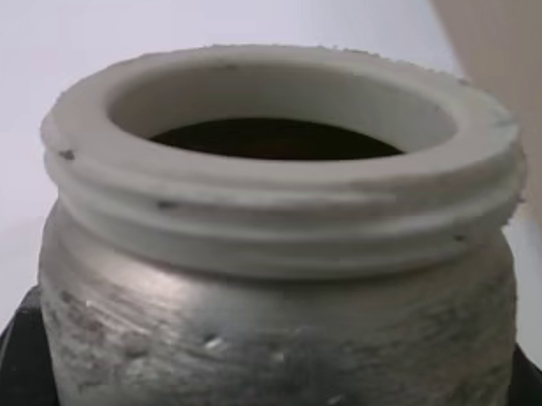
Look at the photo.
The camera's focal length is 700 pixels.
point 44,405 z-depth (cm) = 6.2
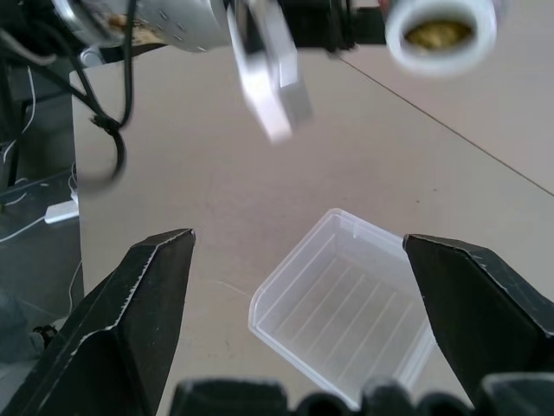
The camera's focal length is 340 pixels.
point 111,39 z-depth (cm) = 22.9
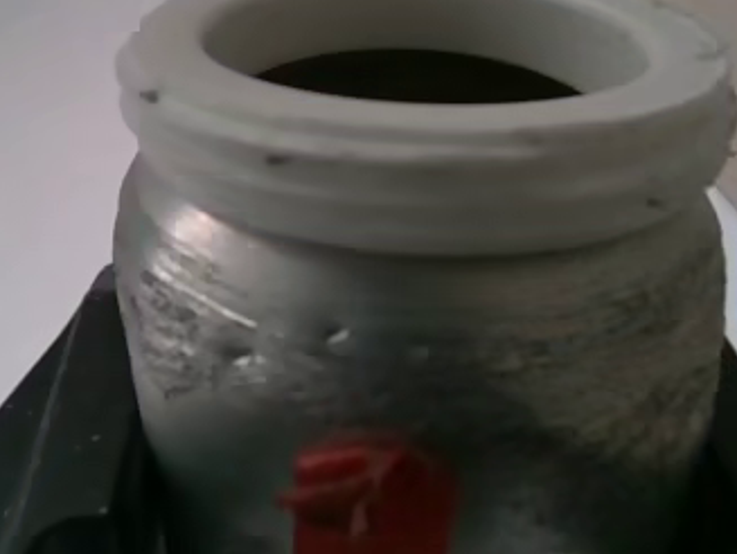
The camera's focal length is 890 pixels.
point 185,16 z-depth (cm) = 6.3
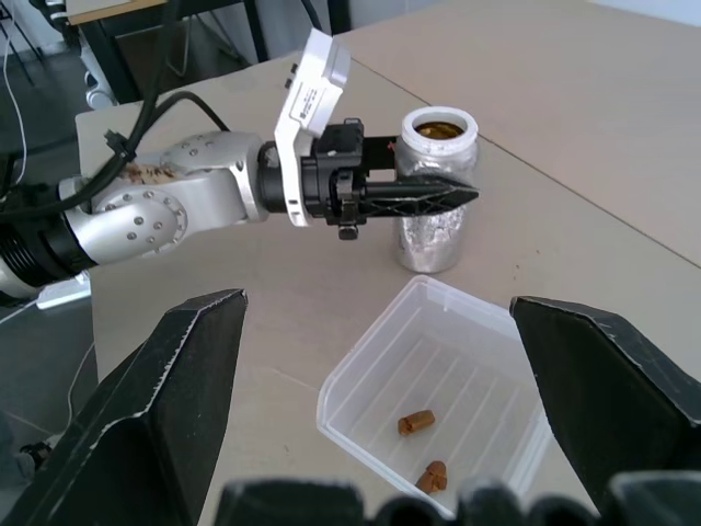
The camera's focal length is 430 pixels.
point 395,145 z-depth (cm) = 28.9
